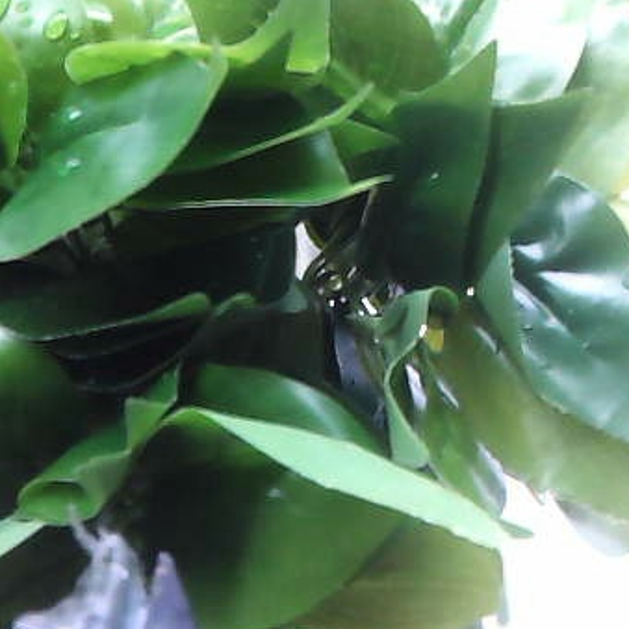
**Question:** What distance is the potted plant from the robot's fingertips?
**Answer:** 85 millimeters

